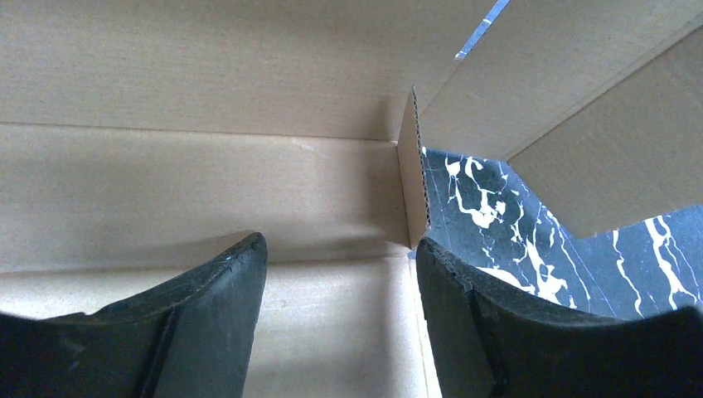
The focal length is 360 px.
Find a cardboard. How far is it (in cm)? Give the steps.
Location: (611, 170)
Edge pixels: (605, 94), (683, 207)
Span in the image = √((683 - 605)² + (207 - 94)²) = 137 px
Real span ≈ 6.0 cm
Distance = focal length · real span / span in the image = 360 · 6.0 / 137 = 15.8 cm
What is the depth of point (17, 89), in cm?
12.1
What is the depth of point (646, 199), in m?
0.161
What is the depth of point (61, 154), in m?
0.137
